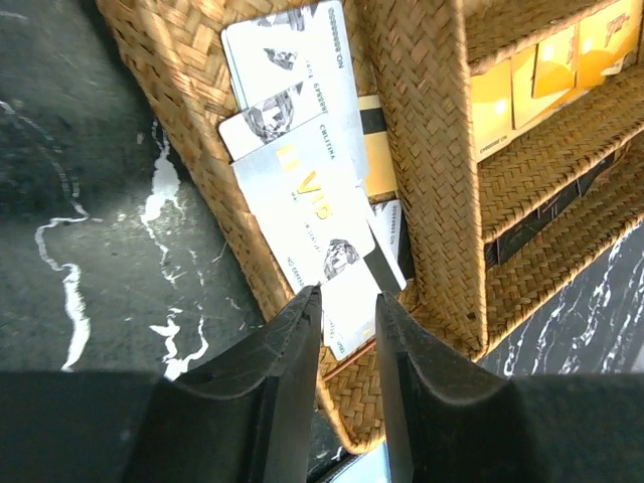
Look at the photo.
- What's the range from the camera to point (209,332), in cm? Answer in JSON.
- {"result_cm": 22.7}
- What's the range from the camera to point (293,455), in cm? Answer in JSON.
- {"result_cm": 9.6}
- What's the range from the camera to point (317,185), in cm? Answer in JSON.
- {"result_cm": 21.6}
- What's the range from the camera to point (424,104), in cm? Answer in JSON.
- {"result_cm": 18.8}
- What's the range from the camera to point (533,254), in cm? Answer in JSON.
- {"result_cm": 31.2}
- What's the range from the camera to point (32,345), in cm? Answer in JSON.
- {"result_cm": 18.5}
- In this picture, how far from the camera is point (290,278), in cm? Answer in JSON.
- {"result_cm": 23.0}
